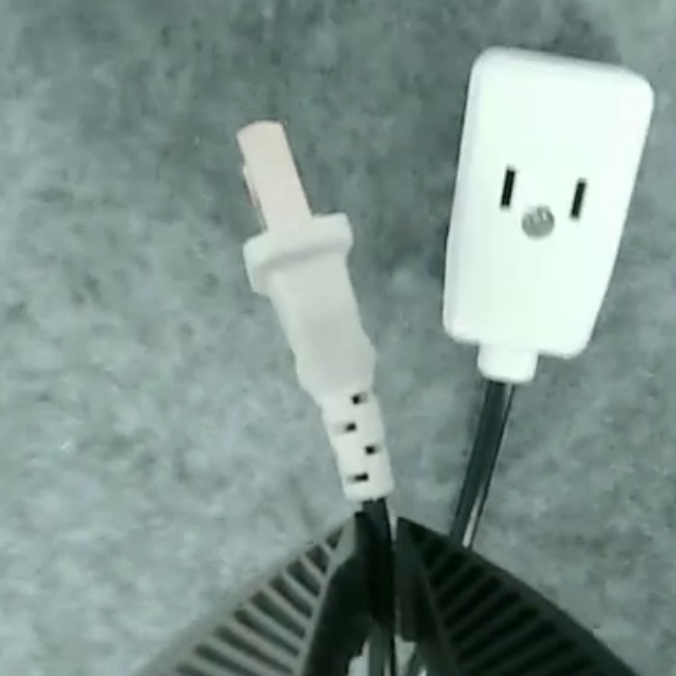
Query: Should someone behind the camera, looking the same way, grab the white block-shaped outlet socket with their right or left hand to avoid reaching across their body?
A) right B) left
Result: A)
Query: Cropping steadily from the right border, which object starts losing pixels first: the white block-shaped outlet socket or the white two-prong plug?
A) the white block-shaped outlet socket B) the white two-prong plug
Result: A)
